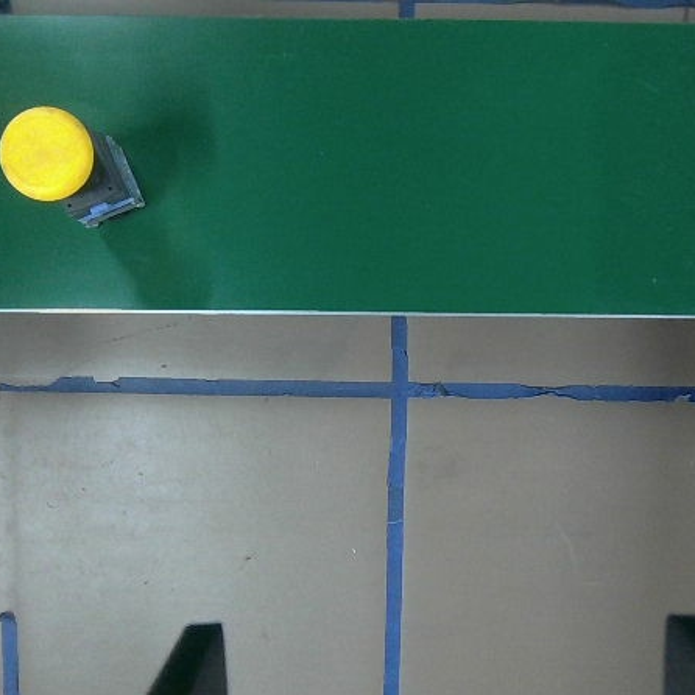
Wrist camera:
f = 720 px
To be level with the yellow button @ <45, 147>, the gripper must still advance 168mm.
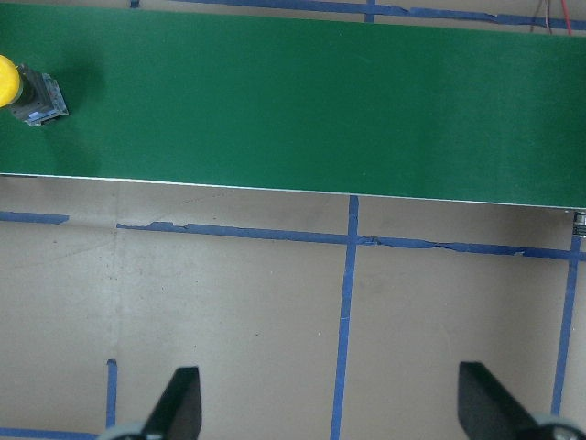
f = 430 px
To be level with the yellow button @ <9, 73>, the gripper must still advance 161mm.
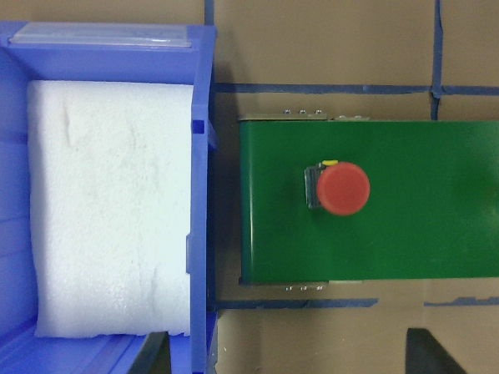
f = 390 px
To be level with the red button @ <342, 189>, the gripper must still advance 155mm.
